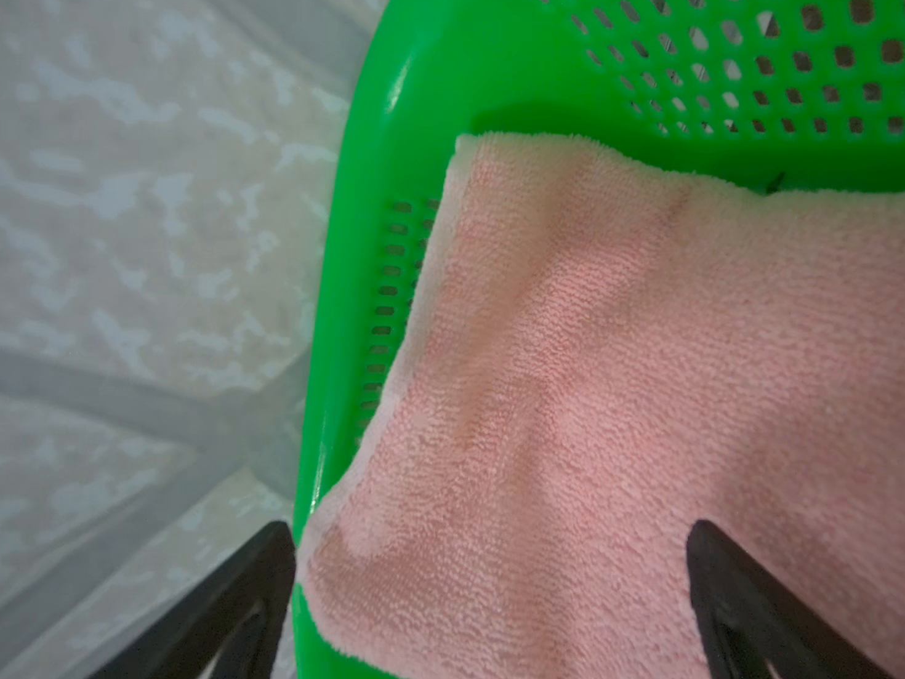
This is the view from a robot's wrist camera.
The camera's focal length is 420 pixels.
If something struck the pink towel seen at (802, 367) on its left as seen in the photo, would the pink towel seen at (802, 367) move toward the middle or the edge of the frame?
The edge
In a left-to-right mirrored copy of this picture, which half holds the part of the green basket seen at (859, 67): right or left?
Left
